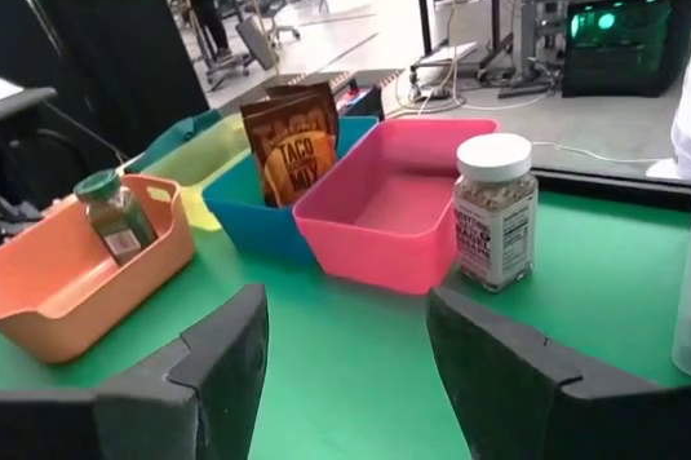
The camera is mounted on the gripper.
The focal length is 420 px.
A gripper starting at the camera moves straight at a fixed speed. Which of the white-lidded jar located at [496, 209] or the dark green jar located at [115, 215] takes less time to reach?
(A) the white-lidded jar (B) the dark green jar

(A) the white-lidded jar

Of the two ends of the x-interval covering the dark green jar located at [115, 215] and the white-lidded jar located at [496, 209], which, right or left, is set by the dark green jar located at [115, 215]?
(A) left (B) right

(A) left

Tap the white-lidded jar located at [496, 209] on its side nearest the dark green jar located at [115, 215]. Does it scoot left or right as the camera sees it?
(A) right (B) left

(A) right

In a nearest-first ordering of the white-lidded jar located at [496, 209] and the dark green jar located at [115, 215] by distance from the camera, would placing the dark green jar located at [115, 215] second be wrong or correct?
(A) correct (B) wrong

(A) correct

